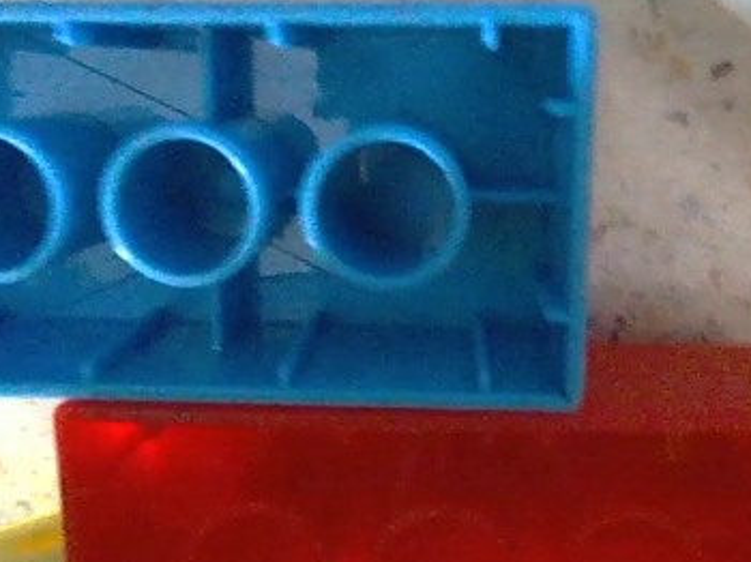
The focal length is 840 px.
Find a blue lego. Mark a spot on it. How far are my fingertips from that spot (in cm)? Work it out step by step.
Where the fingertips would meet: pixel (444, 537), depth ≈ 9.3 cm
Blue lego: pixel (159, 146), depth ≈ 7.1 cm
Forward = object depth - fingertip depth = 7.1 - 9.3 = -2.2 cm
Right of the fingertips ≈ -2.4 cm
Down from the fingertips ≈ -4.1 cm
Straight-line distance = √(forward² + right² + down²) = √((-2.2)² + (-2.4)² + (-4.1)²) = 5.2 cm
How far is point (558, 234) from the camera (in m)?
0.074
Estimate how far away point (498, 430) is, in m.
0.065
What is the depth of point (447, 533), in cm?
6.6
